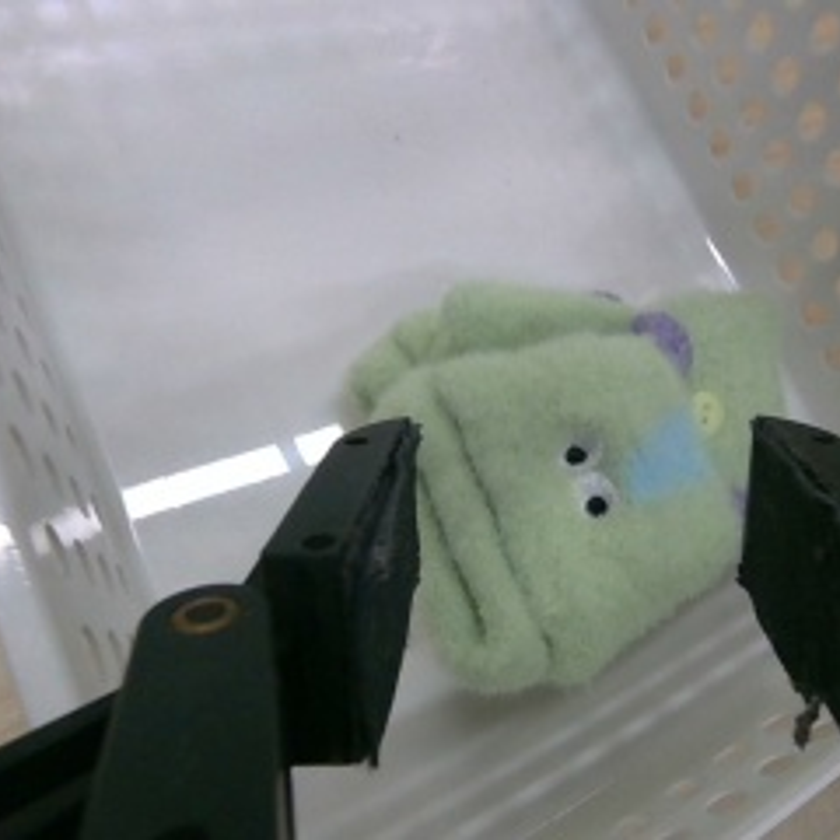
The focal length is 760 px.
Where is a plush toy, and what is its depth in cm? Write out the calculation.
Position in the image: (582, 400)
Endpoints: (565, 295), (565, 684)
Apparent size = 684 - 295 = 389 px
Actual size ≈ 8.3 cm
Depth = focal length × actual size / apparent size = 760 × 8.3 / 389 = 16.2 cm
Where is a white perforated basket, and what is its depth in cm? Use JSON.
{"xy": [176, 183], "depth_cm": 19.8}
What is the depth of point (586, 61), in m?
0.259
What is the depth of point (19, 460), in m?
0.110
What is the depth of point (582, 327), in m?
0.169
